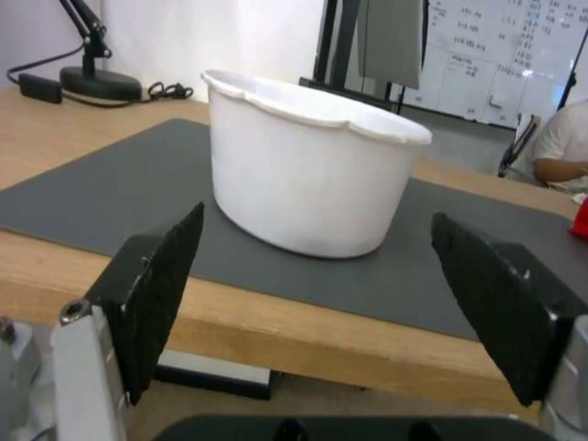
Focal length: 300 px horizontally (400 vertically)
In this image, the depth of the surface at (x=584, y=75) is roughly 106.4 in.
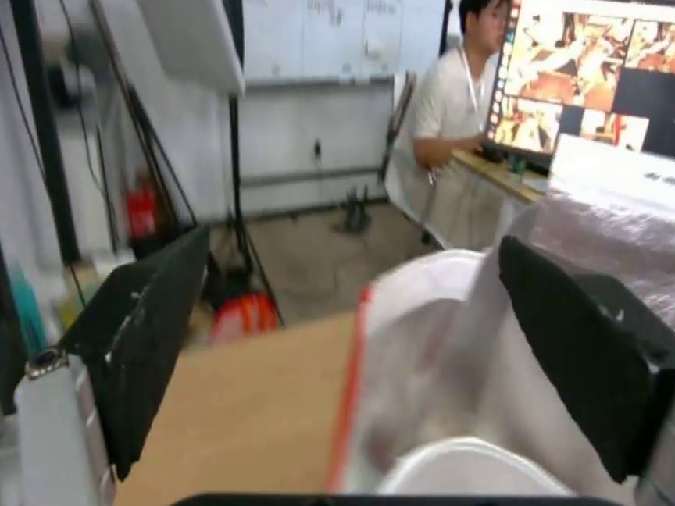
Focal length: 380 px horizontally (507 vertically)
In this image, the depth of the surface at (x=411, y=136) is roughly 78.2 in.
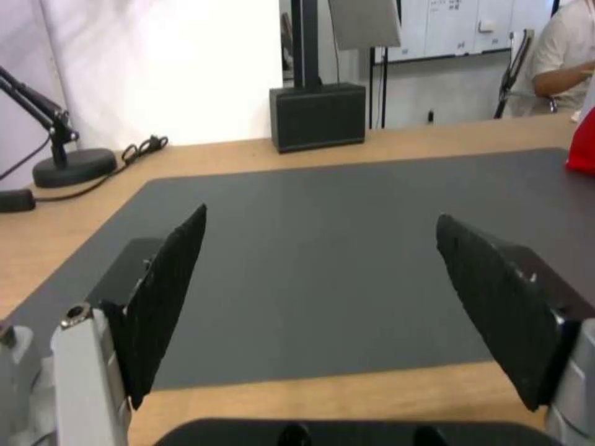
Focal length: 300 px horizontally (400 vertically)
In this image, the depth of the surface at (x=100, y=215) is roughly 18.2 in.
